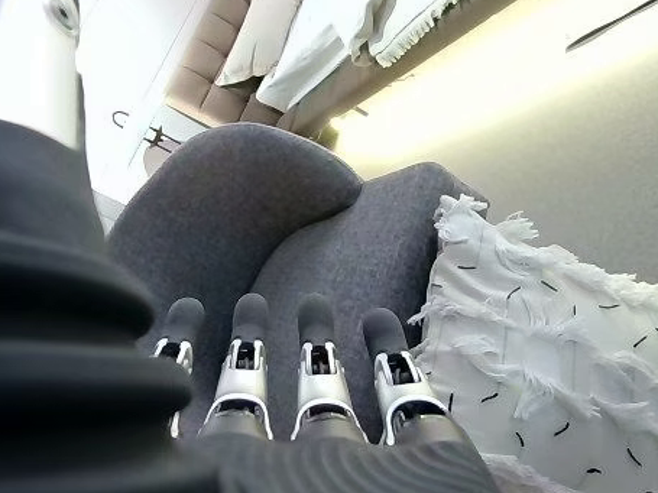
From the viewpoint of this photo, the cushion at <566, 353> is 593 mm away.
Between pixel <496, 88> and pixel <285, 271>, the lens is nearest to pixel <285, 271>.
In this image, the depth of pixel <524, 91> is roughly 1274 mm.
The camera's distance to pixel <313, 94> is greater than its distance to pixel <232, 286> by 932 mm.
